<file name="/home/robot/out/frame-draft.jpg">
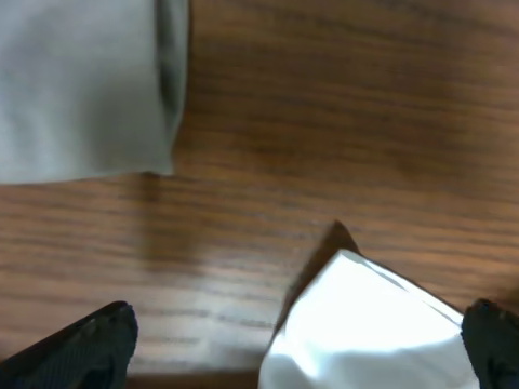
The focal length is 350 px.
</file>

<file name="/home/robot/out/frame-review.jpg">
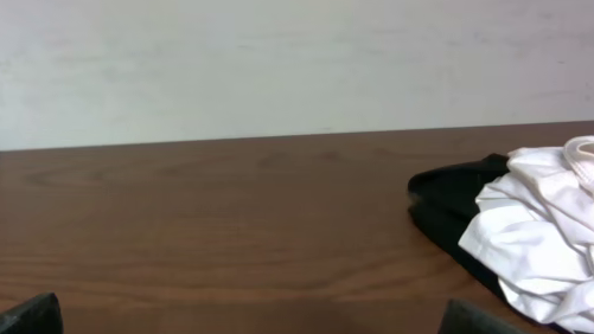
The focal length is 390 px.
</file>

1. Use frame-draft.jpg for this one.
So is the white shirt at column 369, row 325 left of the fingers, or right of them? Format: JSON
{"value": "right"}
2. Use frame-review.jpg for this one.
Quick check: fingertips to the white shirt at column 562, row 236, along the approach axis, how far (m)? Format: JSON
{"value_m": 0.166}
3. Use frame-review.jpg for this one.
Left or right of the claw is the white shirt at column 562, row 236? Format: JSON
{"value": "right"}
